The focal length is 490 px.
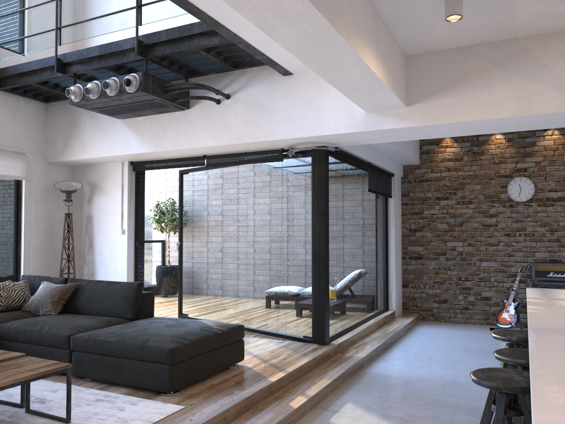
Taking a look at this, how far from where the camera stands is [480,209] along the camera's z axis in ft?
23.8

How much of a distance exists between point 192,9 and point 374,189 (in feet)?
12.5

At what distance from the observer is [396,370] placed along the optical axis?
4.79 meters

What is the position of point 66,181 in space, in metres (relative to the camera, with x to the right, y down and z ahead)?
(-2.76, -0.49, 6.25)

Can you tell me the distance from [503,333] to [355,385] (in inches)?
56.0

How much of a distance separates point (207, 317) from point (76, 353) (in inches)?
104

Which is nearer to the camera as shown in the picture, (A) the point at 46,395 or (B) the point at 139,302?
(A) the point at 46,395

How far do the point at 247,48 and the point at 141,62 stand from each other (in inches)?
55.8

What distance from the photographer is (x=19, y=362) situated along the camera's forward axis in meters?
2.96

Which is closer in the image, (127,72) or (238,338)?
(238,338)

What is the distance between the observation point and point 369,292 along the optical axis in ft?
21.6

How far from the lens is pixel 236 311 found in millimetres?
5961

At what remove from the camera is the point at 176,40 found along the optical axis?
446cm

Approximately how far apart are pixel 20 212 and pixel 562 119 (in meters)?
5.82

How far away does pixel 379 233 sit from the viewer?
7071 millimetres

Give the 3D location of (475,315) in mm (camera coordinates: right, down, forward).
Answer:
(2863, 1420, 7244)

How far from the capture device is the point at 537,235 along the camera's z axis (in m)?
6.91

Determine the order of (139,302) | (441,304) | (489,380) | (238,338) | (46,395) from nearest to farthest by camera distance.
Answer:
(489,380) < (46,395) < (238,338) < (139,302) < (441,304)

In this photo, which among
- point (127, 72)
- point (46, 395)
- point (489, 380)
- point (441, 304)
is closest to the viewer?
point (489, 380)

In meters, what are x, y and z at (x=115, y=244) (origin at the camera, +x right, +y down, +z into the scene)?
(-2.10, 0.31, 6.16)

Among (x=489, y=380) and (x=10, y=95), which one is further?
(x=10, y=95)

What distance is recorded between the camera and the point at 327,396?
13.2 ft

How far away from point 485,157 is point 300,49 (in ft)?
17.1
